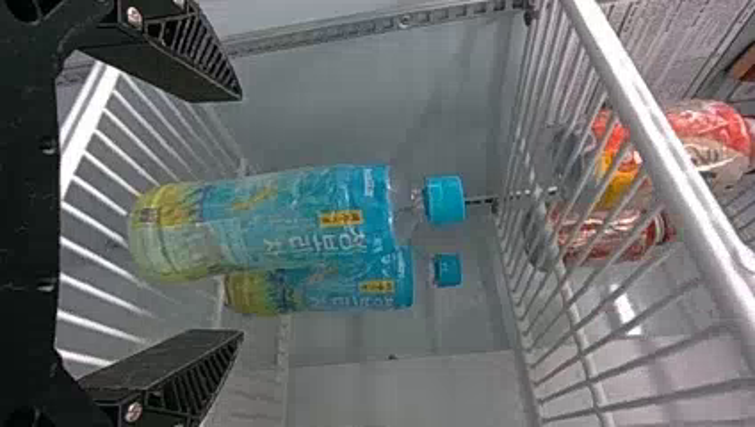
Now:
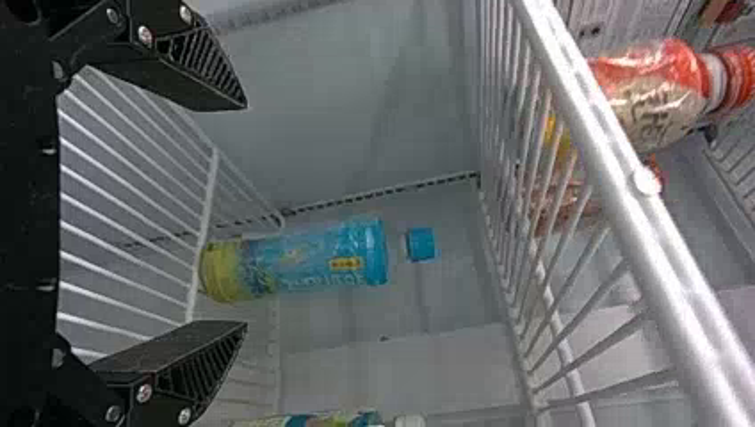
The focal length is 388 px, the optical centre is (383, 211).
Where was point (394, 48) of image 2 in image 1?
[437, 77]
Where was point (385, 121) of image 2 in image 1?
[414, 144]
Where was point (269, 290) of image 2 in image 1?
[295, 307]
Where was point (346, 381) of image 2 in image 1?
[354, 399]
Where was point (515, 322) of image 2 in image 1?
[526, 351]
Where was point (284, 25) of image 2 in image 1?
[334, 47]
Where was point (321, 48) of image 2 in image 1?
[366, 71]
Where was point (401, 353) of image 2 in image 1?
[411, 373]
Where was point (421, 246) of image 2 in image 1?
[449, 272]
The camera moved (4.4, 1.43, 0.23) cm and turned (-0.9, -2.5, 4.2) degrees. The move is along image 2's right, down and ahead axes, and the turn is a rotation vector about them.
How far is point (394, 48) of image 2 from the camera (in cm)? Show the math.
Match in image 1: (437, 77)
Lens distortion: small
Corrected for the turn = (437, 77) rotated by (0.9, 2.5, -4.2) degrees = (444, 65)
Shift in x = 444 - 394 = 50 px
Pixels from centre = 444 - 383 = 61 px
Depth = (focal length * move right - pixels from centre * move ahead) / shift = (388 * 4.4 - 61 * 0.23) / 50 = (1707.2 - 14.03) / 50 = 1693.17 / 50 = 33.9 cm
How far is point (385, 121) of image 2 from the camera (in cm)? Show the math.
Match in image 1: (414, 144)
Lens distortion: small
Corrected for the turn = (414, 144) rotated by (0.9, 2.5, -4.2) degrees = (426, 135)
Shift in x = 426 - 385 = 41 px
Pixels from centre = 426 - 383 = 43 px
Depth = (focal length * move right - pixels from centre * move ahead) / shift = (388 * 4.4 - 43 * 0.23) / 41 = (1707.2 - 9.89) / 41 = 1697.31 / 41 = 41.4 cm
